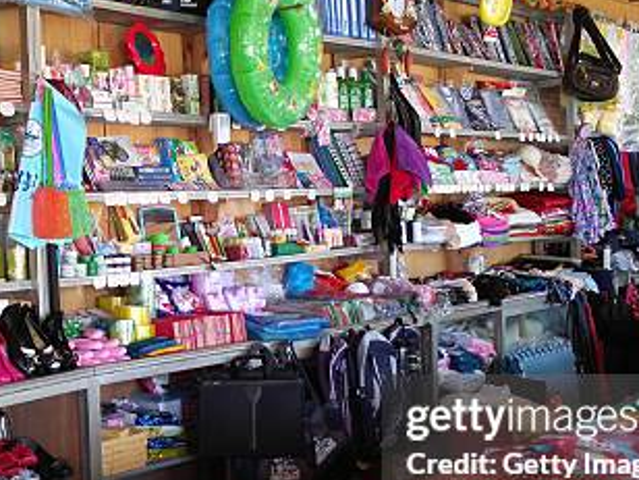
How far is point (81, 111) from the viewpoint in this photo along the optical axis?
4530 mm

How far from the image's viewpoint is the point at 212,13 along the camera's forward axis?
16.7 feet

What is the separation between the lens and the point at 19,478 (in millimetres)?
4162

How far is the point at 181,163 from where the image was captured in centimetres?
513

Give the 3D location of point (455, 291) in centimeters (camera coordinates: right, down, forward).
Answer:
(79, 30, 658)

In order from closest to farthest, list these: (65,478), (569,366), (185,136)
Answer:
(65,478), (185,136), (569,366)

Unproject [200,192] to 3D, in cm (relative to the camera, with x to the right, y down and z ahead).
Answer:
(-54, -21, 504)

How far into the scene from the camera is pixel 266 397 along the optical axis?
15.4 feet

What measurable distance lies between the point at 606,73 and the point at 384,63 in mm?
2601

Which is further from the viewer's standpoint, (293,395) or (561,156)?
(561,156)

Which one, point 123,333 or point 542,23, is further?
point 542,23

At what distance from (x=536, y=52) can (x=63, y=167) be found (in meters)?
4.46

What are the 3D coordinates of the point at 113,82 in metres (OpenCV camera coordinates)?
(-0.88, -0.67, 4.75)

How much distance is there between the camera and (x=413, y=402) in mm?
5089

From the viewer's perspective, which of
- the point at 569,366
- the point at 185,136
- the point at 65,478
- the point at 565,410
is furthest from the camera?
the point at 569,366

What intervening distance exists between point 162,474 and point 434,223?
7.82 feet

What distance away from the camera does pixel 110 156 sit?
15.7ft

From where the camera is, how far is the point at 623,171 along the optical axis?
847 cm

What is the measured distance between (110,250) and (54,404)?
716mm

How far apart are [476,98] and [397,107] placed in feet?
3.64

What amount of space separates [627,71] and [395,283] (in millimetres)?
3506

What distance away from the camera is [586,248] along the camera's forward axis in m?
8.36

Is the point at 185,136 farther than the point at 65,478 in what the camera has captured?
Yes
